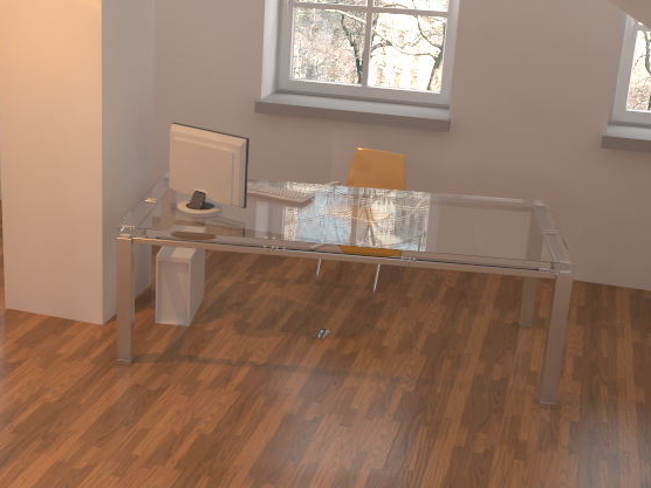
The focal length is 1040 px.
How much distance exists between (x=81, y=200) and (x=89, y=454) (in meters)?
1.65

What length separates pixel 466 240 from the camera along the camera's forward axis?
530cm

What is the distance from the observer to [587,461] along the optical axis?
479cm

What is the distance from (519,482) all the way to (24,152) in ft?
10.2

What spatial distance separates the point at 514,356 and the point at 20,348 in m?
2.69

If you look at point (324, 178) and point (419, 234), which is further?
point (324, 178)

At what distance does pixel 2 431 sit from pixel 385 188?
9.84 feet

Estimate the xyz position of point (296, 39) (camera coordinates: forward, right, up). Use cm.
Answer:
(919, -26, 182)

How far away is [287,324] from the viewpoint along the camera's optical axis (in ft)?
19.8

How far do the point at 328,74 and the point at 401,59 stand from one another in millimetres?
661

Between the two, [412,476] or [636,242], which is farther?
[636,242]

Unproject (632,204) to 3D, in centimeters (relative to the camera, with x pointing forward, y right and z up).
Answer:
(683, 195, 26)

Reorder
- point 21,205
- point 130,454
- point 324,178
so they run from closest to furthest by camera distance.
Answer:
1. point 130,454
2. point 21,205
3. point 324,178

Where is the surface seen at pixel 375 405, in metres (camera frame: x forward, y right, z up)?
(5.15, 0.24, -0.79)

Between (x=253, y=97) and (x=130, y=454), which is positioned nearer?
(x=130, y=454)

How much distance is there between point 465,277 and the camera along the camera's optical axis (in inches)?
275

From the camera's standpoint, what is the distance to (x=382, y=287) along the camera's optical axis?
6.71m

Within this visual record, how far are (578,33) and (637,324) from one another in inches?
71.9

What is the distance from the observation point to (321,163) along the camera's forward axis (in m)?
7.26

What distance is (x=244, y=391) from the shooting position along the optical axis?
5186 millimetres

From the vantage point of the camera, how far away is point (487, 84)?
6.83 meters

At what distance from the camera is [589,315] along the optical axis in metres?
6.48

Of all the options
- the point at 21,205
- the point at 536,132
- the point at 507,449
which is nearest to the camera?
the point at 507,449
